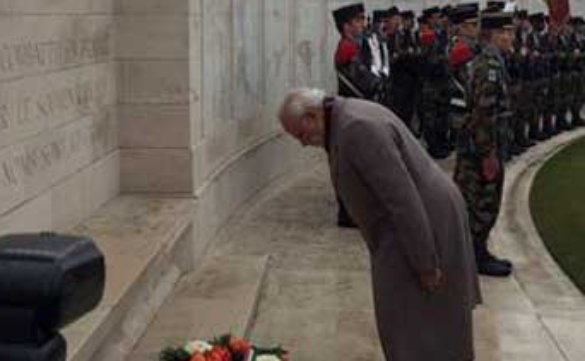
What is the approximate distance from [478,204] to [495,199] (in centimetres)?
13

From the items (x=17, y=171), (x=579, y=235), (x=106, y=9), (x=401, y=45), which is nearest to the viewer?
(x=17, y=171)

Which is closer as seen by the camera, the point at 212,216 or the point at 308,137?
the point at 308,137

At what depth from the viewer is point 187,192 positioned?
7.64 metres

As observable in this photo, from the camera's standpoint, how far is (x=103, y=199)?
286 inches

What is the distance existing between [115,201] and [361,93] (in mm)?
2694

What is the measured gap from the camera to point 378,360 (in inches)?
225

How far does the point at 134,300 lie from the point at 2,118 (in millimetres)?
1176

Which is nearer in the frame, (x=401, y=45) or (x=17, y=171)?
(x=17, y=171)

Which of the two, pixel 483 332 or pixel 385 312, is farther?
pixel 483 332

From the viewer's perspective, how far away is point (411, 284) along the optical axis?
4.47 metres

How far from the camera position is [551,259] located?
324 inches

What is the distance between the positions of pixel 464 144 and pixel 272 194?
11.4 ft

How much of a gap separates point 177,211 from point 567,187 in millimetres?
5689

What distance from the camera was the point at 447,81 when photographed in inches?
542

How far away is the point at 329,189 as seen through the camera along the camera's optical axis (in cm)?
1126

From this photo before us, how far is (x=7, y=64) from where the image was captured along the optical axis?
5353mm

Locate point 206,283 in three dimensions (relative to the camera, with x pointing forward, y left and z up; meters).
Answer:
(6.95, 0.57, -0.68)

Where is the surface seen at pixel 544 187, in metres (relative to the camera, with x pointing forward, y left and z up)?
(11.48, -2.77, -0.08)

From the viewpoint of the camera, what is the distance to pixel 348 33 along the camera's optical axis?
9854 millimetres

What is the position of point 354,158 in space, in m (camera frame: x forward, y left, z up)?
(4.35, -0.26, 0.09)

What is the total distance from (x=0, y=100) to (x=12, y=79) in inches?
8.8

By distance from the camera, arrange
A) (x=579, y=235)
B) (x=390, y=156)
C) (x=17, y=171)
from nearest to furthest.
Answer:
(x=390, y=156), (x=17, y=171), (x=579, y=235)
